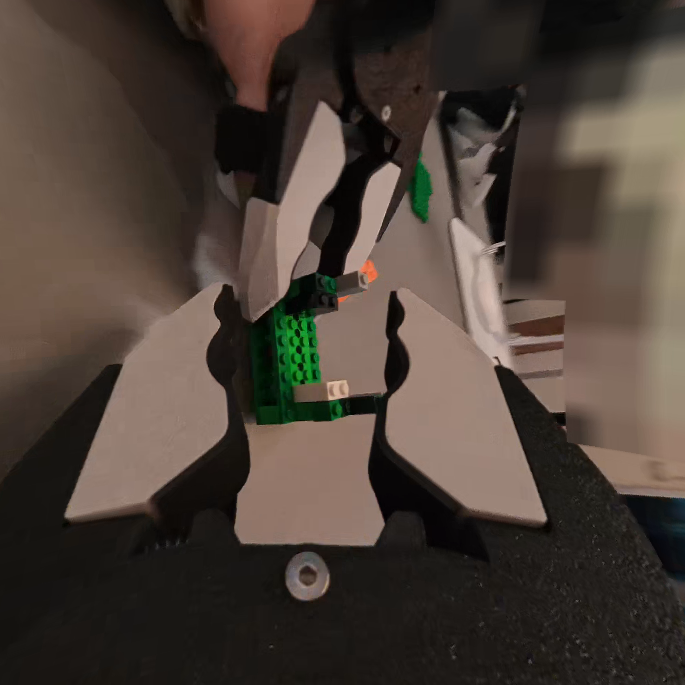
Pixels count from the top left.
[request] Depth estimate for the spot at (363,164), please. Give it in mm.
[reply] 175
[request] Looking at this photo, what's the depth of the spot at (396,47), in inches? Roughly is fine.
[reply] 5
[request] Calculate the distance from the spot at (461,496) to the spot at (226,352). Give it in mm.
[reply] 68
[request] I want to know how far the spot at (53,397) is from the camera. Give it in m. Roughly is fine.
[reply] 0.11
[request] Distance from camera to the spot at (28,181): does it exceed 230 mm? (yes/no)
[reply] No
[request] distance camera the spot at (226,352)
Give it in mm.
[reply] 103
